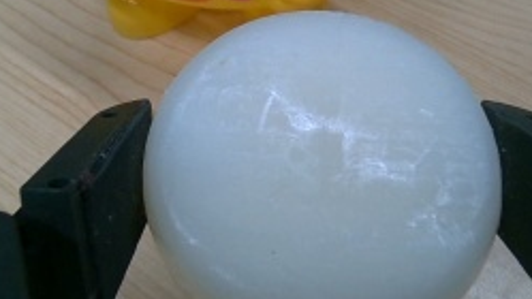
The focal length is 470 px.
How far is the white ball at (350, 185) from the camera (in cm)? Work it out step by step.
Physical size ≈ 6.2 cm
Endpoints: (146, 185), (498, 185)
Size in pixels = 498 - 146 = 352 px
Distance = focal length × physical size / size in pixels = 470 × 6.2 / 352 = 8.3 cm
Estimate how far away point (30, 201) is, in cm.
6.6
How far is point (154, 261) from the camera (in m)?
0.133
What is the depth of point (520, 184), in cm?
8.4
